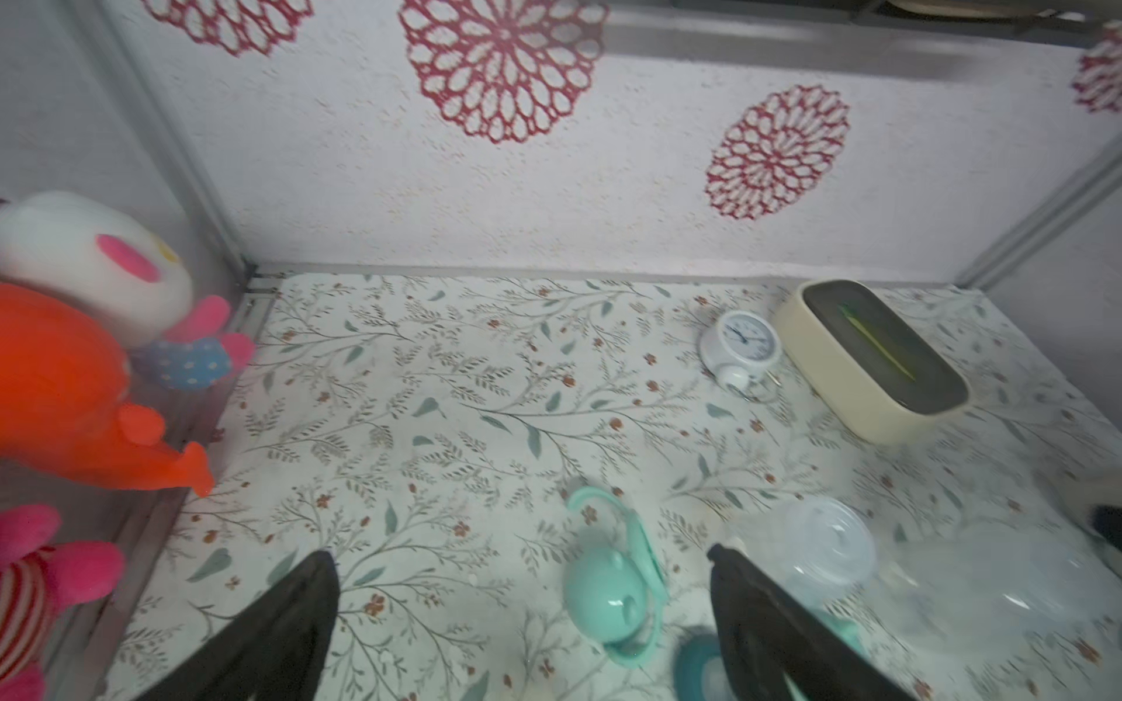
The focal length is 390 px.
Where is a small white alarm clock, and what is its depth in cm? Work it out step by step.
Position in the image: (742, 349)
Edge pixels: (714, 377), (774, 330)
Size in pixels = sqrt((774 - 714)^2 + (377 - 330)^2) = 76 px
Actual size ≈ 9.7 cm
Depth = focal length * actual size / size in pixels = 390 * 9.7 / 76 = 49.8 cm
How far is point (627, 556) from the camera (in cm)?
33.7
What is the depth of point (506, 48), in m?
0.404
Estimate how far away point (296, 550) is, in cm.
35.4
